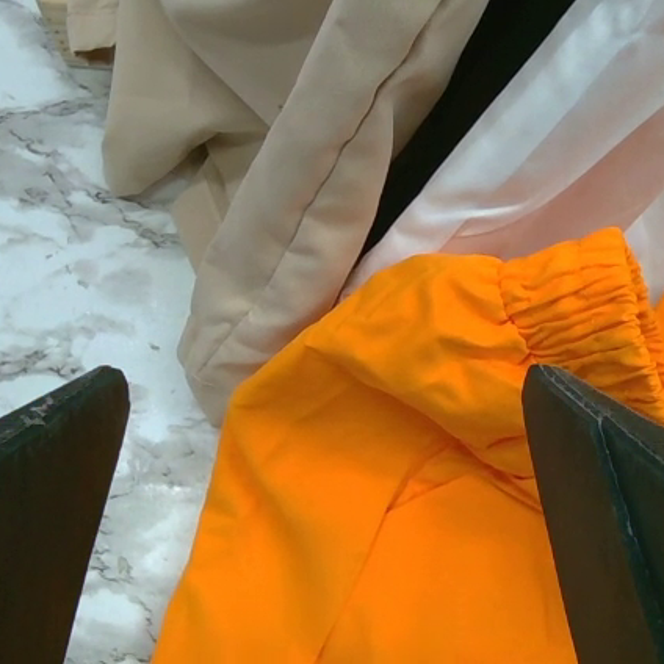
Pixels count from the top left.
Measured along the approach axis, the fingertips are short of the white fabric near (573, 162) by 8.9 cm.
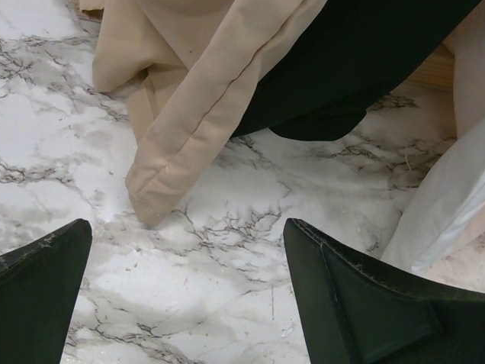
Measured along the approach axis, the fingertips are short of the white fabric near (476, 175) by 5.2 cm.
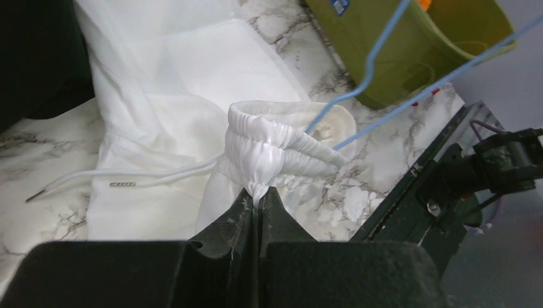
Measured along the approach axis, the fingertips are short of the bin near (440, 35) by 24.4 cm.
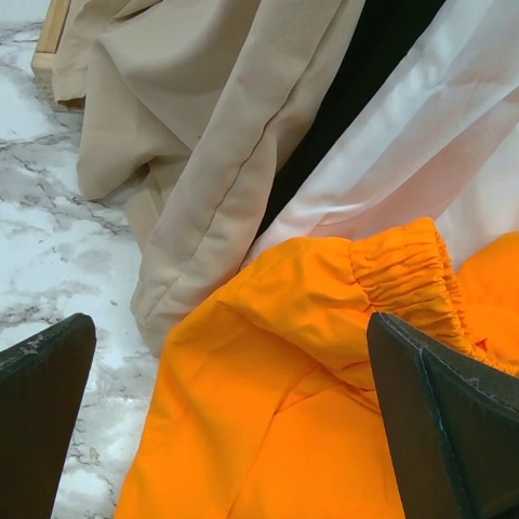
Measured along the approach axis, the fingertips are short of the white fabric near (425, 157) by 9.7 cm.
